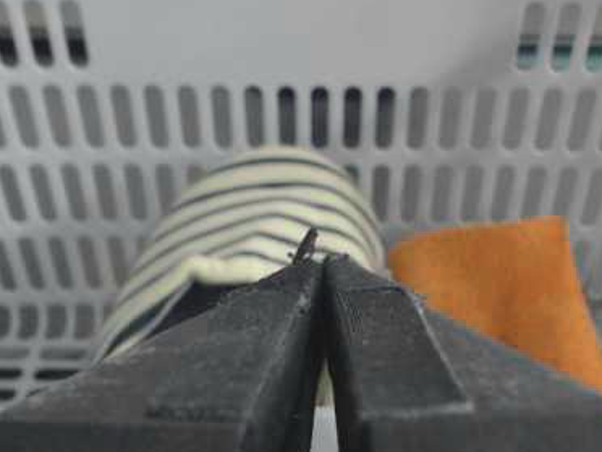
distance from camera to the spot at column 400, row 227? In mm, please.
518 mm.
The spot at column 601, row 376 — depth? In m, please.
0.385 m.
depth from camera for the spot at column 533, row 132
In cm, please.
48.4 cm.
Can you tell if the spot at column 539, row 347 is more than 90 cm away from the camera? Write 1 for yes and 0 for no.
0
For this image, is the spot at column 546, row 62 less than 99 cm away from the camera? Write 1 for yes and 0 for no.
1
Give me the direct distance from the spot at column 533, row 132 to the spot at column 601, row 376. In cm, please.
14.1 cm.
